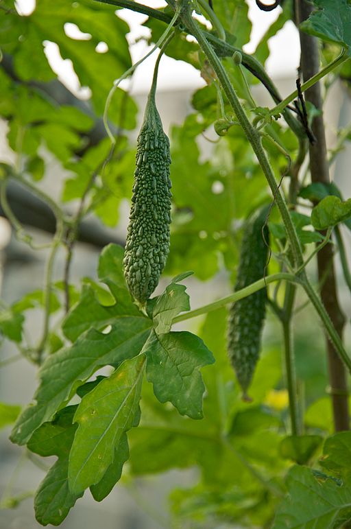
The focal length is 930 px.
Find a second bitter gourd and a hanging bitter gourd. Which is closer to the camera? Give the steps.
Second bitter gourd: pixel (249, 304), depth ≈ 85.9 cm
Hanging bitter gourd: pixel (148, 206), depth ≈ 65.2 cm
Depths: 65.2 < 85.9
Answer: hanging bitter gourd
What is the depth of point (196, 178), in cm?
115.7
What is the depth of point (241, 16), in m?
0.866
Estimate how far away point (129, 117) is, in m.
1.073
